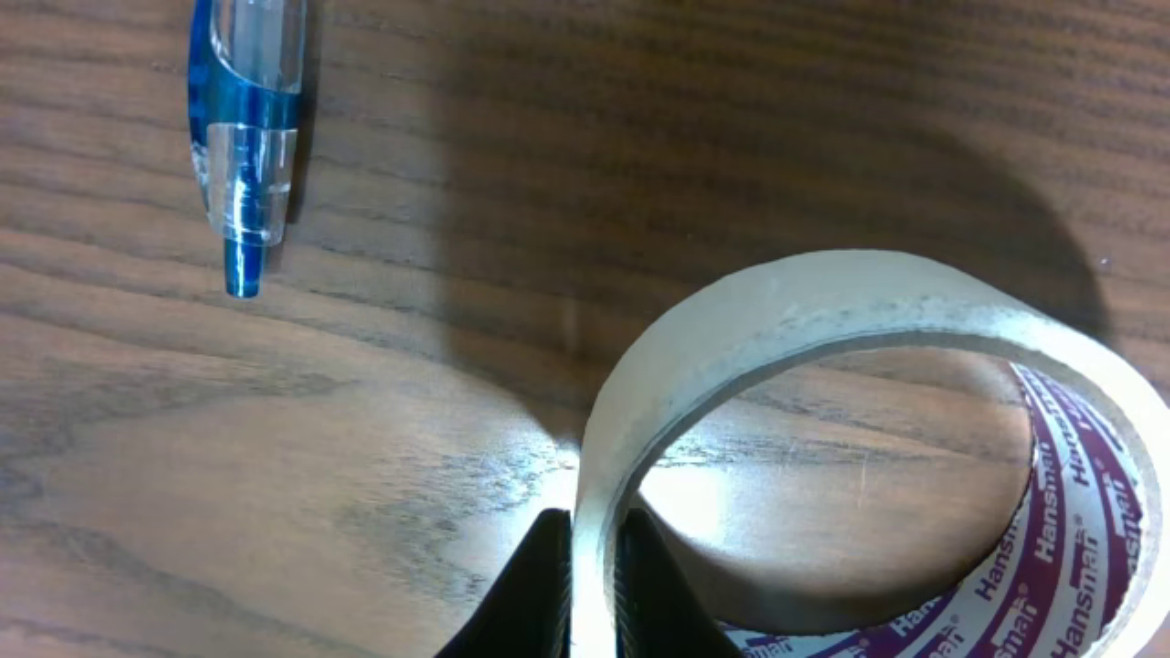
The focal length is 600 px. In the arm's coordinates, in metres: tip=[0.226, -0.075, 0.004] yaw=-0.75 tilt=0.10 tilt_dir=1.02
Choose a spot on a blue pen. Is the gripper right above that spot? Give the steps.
Blue pen: pixel (245, 64)
Spot straight below the gripper: (585, 474)
Offset right in the image ≈ -0.046 m
Offset up in the image ≈ 0.070 m
Image right, in the arm's axes = (cos(yaw), sin(yaw)) = (cos(-0.75), sin(-0.75)) = (0.732, -0.682)
Image up, in the arm's axes = (-sin(yaw), cos(yaw)) = (0.682, 0.732)
Move = offset right × image right + offset up × image up = -0.046 × (0.732, -0.682) + 0.070 × (0.682, 0.732) = (0.014, 0.083) m
New position = tip + move = (0.226, -0.075) + (0.014, 0.083) = (0.240, 0.008) m
Length of the move = √(0.014² + 0.083²) = 0.084 m
Lined up (within 0.02 m)? 0.084 ≥ 0.02, so no
